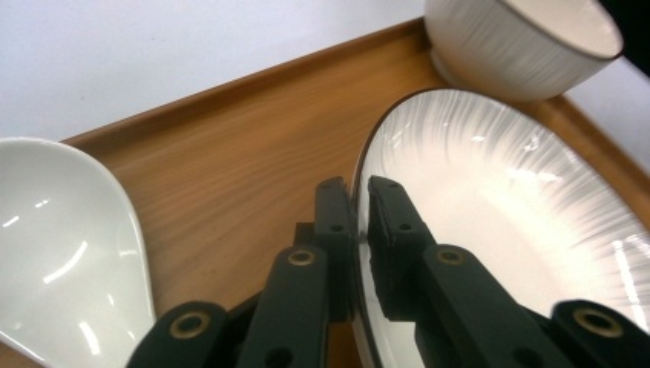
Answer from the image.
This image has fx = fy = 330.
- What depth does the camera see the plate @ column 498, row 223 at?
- approximately 17 cm
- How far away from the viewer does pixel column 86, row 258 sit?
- approximately 9 cm
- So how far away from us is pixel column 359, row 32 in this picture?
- approximately 22 cm
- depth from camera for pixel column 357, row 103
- approximately 18 cm
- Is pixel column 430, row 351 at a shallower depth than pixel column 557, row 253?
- yes
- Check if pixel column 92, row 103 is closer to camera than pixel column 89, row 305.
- no
